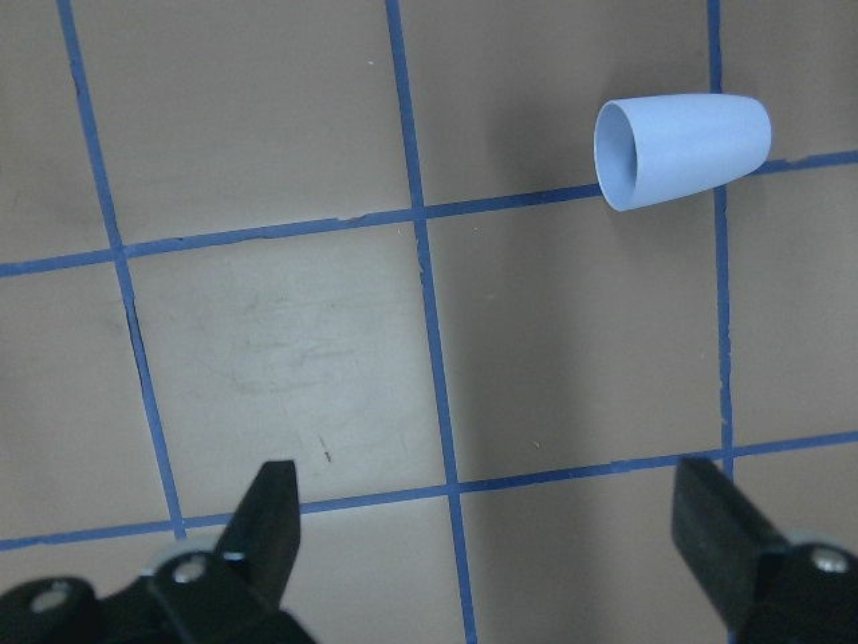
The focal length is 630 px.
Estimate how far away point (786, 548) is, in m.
0.107
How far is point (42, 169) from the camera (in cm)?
47.5
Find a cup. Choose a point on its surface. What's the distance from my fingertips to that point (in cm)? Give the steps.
Where the fingertips would meet: at (485, 471), depth ≈ 15.9 cm
Cup: at (662, 148), depth ≈ 41.4 cm
Ahead = object depth − fingertip depth = 41.4 − 15.9 = 25.5 cm
Right of the fingertips ≈ 13.6 cm
Down from the fingertips ≈ -15.2 cm
Straight-line distance = √(ahead² + right² + down²) = √(25.5² + 13.6² + (-15.2)²) = 32.7 cm
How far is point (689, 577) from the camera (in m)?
0.564
